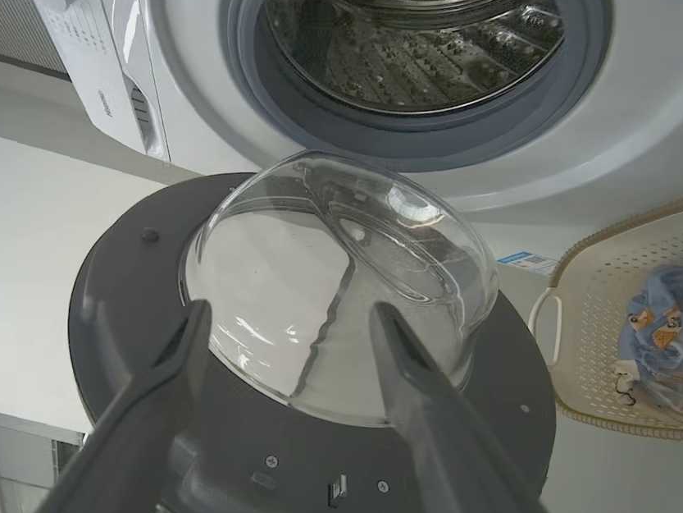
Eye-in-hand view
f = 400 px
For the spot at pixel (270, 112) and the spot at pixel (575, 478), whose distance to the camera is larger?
The spot at pixel (575, 478).
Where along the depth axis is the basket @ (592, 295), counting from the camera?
Roughly 58.2 cm.
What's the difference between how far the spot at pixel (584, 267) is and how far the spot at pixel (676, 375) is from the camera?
Roughly 10.7 cm.
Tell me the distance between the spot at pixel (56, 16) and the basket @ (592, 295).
Roughly 70.3 cm.
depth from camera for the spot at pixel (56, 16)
Roughly 35.3 cm.
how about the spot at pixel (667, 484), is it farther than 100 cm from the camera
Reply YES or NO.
NO.
